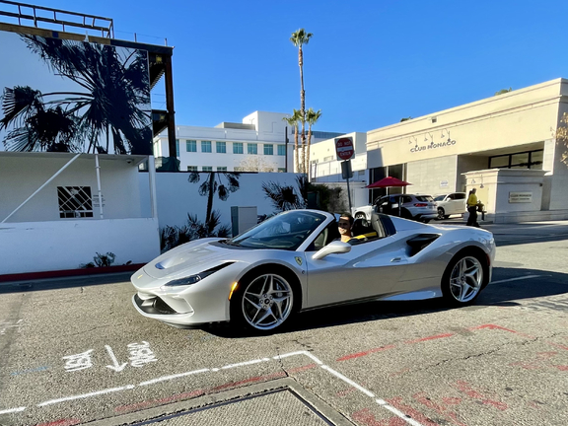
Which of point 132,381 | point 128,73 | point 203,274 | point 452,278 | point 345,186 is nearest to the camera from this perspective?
point 132,381

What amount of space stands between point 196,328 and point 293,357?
1.05 m

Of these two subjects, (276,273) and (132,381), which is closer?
(132,381)

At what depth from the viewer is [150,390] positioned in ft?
8.33

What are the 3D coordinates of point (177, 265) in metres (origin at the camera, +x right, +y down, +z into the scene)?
(-1.12, 0.55, 3.65)

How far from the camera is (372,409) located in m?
2.22

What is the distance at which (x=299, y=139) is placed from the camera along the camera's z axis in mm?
63791

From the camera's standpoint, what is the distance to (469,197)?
13.4 meters

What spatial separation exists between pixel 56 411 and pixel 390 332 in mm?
2871

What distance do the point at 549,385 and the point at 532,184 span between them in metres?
23.2

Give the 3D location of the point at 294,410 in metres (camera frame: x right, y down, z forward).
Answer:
(0.07, 1.28, 2.23)

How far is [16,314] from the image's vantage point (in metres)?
4.59

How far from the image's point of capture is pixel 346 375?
2685mm

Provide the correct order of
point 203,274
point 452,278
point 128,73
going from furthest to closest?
point 128,73 > point 452,278 > point 203,274

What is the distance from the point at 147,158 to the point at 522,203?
21466 millimetres

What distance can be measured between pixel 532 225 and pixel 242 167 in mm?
47438

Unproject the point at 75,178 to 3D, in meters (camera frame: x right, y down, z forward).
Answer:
(-6.27, -1.02, 10.57)

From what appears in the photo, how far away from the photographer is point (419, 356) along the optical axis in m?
2.98

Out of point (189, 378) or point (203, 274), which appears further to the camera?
point (203, 274)

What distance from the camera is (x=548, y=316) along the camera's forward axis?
154 inches

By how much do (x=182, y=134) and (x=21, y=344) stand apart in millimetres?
56574

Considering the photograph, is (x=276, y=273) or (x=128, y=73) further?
(x=128, y=73)

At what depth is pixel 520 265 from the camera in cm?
685
